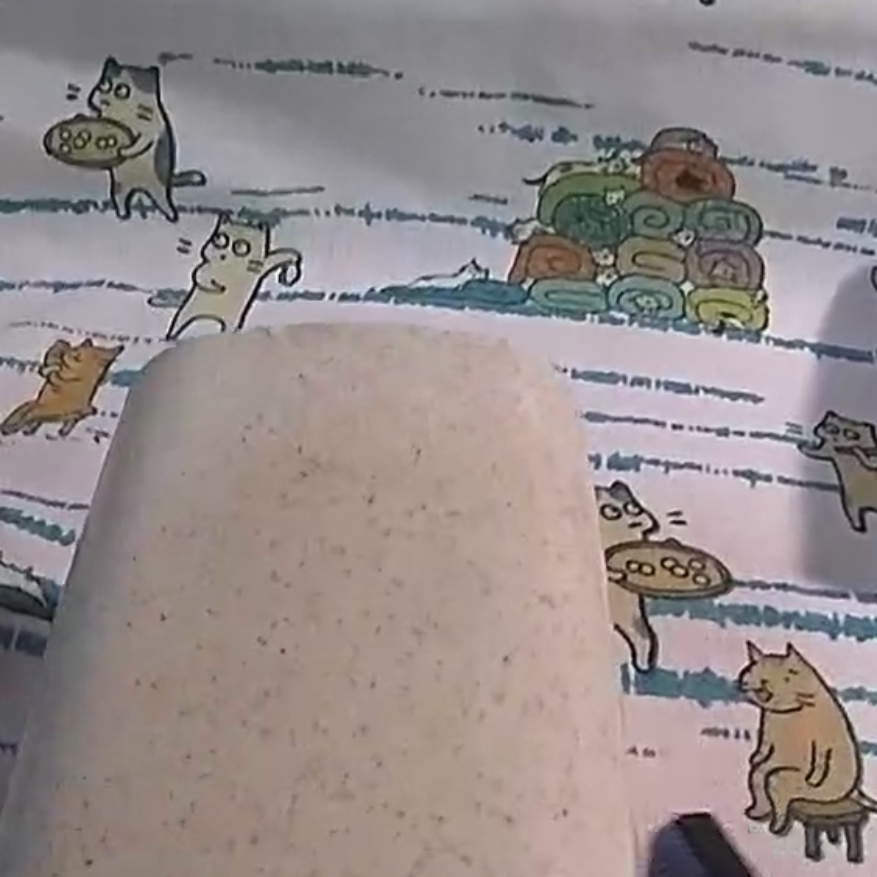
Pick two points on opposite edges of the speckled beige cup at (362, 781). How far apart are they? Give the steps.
Actual size ≈ 6.1 cm
Endpoints: (8, 781), (628, 781)
Apparent size = 628 − 8 = 620 px
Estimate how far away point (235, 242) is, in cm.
27.3
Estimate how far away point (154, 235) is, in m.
0.275
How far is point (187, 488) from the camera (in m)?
0.106
